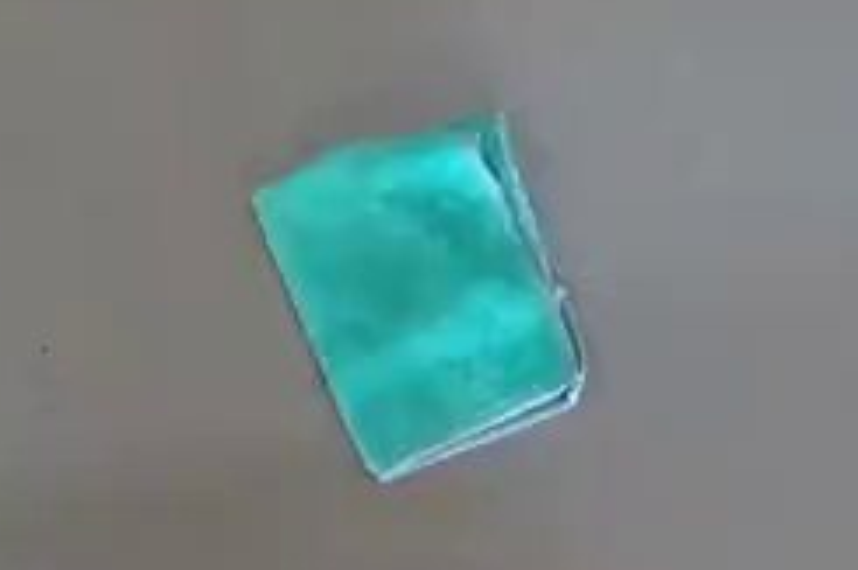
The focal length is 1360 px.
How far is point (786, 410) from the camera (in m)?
0.633
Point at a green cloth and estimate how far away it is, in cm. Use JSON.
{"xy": [404, 243], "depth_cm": 61.9}
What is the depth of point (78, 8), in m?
0.631
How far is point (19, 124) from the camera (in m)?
0.636
